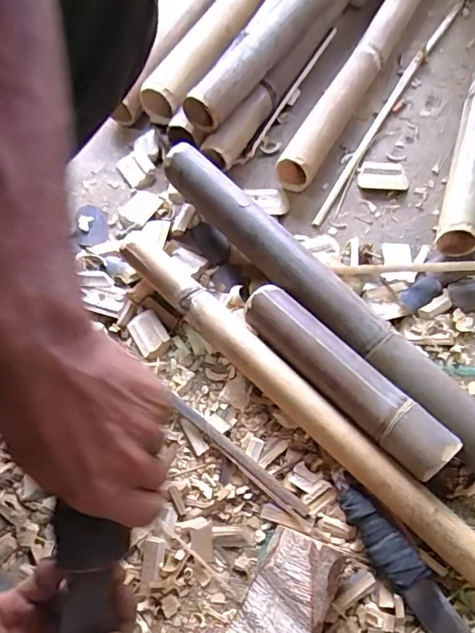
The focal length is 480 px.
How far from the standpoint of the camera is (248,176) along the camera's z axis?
28.05 inches

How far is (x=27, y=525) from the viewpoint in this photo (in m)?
0.479

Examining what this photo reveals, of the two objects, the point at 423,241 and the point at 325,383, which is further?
the point at 423,241

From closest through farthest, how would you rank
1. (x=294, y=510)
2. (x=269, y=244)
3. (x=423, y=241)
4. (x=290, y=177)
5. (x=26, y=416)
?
(x=26, y=416), (x=294, y=510), (x=269, y=244), (x=423, y=241), (x=290, y=177)

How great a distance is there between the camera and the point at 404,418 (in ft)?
1.402

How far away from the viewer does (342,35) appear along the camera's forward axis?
83.7 cm

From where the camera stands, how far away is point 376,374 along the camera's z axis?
1.535ft

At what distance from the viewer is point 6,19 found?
263 mm

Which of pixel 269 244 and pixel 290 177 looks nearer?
pixel 269 244

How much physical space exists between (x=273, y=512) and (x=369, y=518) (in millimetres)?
95

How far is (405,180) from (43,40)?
513 millimetres

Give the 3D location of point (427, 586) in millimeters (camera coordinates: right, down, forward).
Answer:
(176, 251, 396)

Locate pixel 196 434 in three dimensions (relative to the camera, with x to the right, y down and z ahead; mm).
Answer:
(-44, 131, 512)

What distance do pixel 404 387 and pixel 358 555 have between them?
173mm

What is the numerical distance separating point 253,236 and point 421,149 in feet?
1.027

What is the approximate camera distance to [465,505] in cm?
44.6

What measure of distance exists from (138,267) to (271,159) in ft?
0.872

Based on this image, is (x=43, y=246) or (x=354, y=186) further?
(x=354, y=186)

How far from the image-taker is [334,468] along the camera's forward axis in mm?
464

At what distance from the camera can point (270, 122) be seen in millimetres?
750

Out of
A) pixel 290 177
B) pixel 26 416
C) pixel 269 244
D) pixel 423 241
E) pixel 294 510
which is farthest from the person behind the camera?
pixel 290 177

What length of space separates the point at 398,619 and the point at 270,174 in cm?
57.5

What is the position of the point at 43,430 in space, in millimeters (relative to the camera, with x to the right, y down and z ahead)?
(-99, 60, 248)
